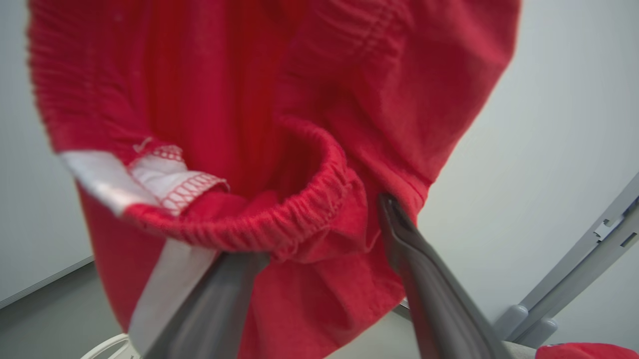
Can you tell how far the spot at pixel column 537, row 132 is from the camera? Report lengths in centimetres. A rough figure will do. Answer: Roughly 45 centimetres.
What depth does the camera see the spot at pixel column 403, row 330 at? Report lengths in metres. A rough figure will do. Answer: Depth: 0.69 metres.
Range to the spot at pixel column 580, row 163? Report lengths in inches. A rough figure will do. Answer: 17 inches or so.
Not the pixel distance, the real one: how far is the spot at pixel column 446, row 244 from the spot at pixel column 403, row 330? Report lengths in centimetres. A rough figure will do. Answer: Approximately 30 centimetres.
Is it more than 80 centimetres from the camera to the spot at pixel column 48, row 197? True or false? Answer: false
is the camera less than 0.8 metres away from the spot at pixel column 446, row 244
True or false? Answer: true
